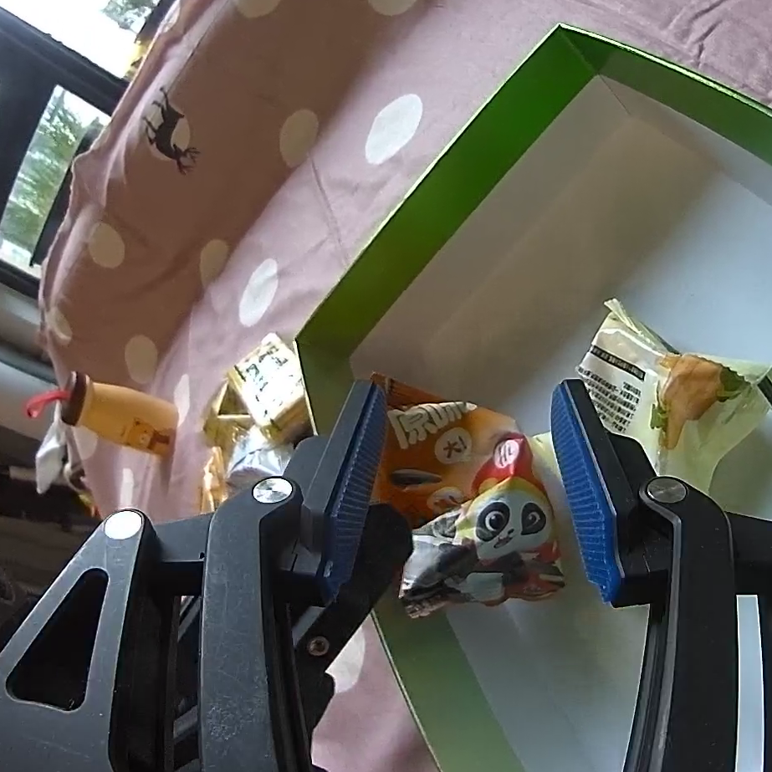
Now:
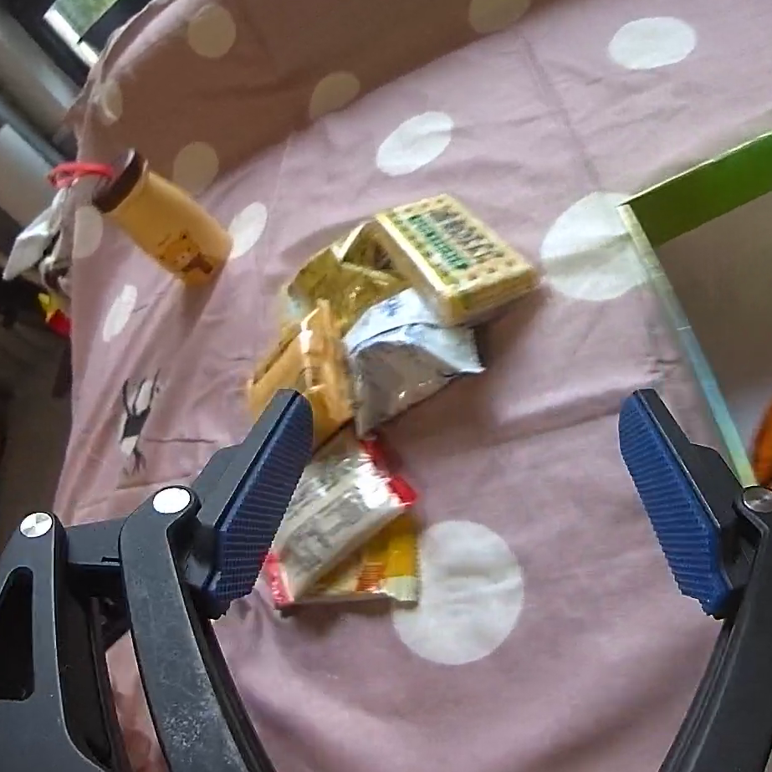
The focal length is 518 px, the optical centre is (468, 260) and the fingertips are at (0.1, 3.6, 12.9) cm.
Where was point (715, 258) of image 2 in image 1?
[432, 325]
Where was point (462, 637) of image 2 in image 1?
[341, 671]
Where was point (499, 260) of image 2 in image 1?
[295, 386]
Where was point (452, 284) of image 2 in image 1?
[266, 416]
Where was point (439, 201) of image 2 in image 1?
[268, 343]
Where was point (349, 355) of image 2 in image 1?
[224, 486]
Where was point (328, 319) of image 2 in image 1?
[221, 461]
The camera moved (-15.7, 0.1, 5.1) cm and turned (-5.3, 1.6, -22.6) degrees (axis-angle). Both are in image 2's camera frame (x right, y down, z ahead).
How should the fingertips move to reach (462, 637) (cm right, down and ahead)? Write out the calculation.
Same point in image 1: (341, 671)
Lens distortion: too large to triangulate
Estimated depth ≈ 18.4 cm
Right of the camera ≈ -0.3 cm
Down from the camera ≈ 16.6 cm
Offset = (right, down, depth) − fingertips = (-0.3, 16.6, 18.4) − (0.1, 3.6, 12.9) = (-0.4, 13.0, 5.5) cm
Between the fingers? no
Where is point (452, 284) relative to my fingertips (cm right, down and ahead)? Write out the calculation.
Same point in image 1: (266, 416)
Lens distortion: too large to triangulate
Estimated depth ≈ 26.2 cm
Right of the camera = (x − centre x) × depth ÷ focal length = (452 − 468) × 26.2 ÷ 518 = -0.8 cm
Down from the camera = (y − centre y) × depth ÷ focal length = (284 − 260) × 26.2 ÷ 518 = 1.2 cm
Offset = (right, down, depth) − fingertips = (-0.8, 1.2, 26.2) − (0.1, 3.6, 12.9) = (-0.9, -2.4, 13.3) cm
Between the fingers? no
